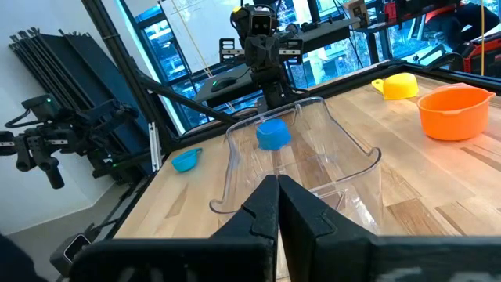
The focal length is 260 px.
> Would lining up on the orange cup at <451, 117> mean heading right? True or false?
True
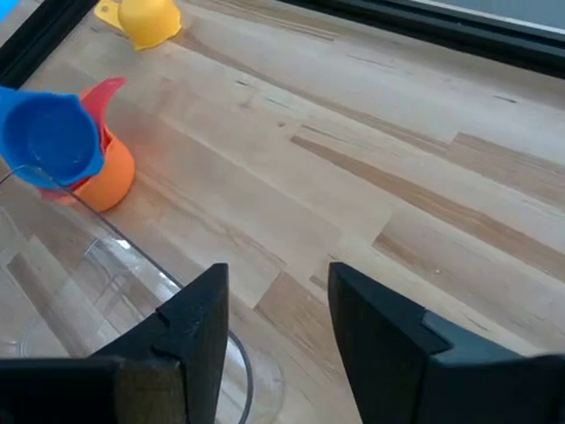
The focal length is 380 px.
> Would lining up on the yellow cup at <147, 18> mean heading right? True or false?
False
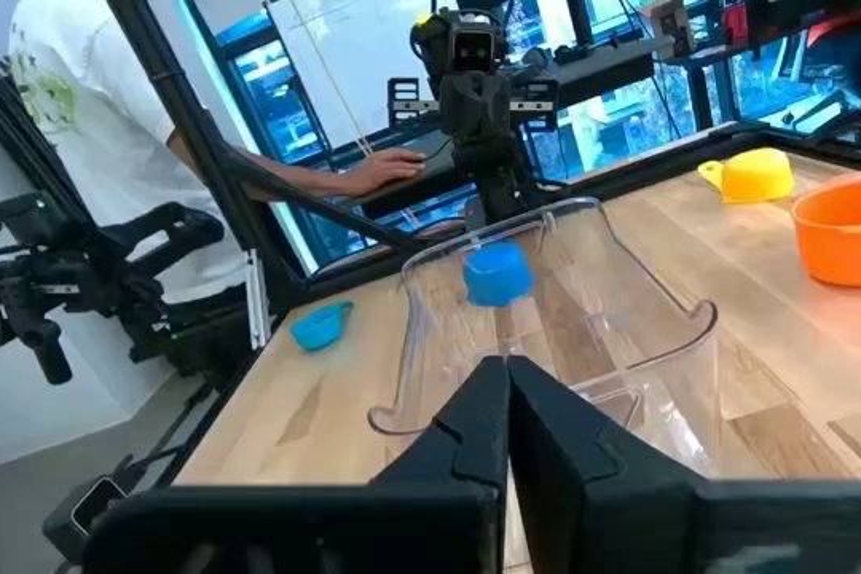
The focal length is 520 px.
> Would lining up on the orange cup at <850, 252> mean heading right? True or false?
True
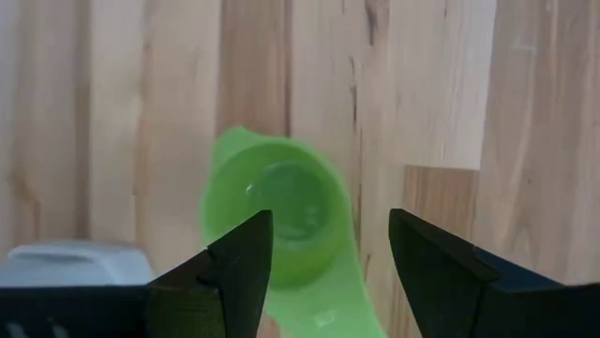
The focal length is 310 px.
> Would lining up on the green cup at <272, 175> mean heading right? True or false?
False
